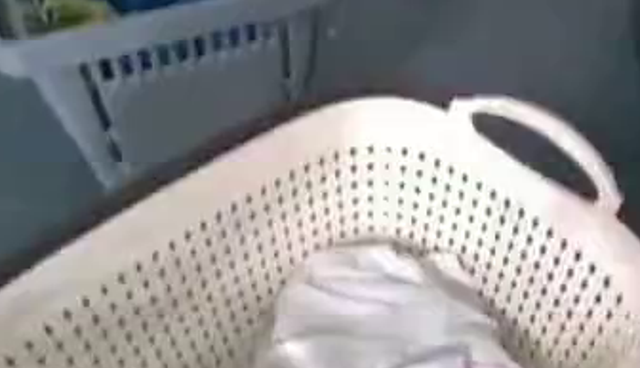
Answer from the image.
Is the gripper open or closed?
Can't tell; no gripper is visible.
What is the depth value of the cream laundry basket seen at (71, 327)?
about 43.2 cm
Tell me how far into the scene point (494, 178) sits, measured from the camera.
about 48.6 cm
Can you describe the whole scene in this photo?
A cream-coloured plastic basket with rows of small holes and a loop handle fills the foreground, with a crumpled white item inside it. Behind it, at the upper left, is another pale basket with slots in its side and some colourful things in it. Both stand against a dark grey surface, and the picture is rather blurry.
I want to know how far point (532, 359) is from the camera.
about 52.0 cm
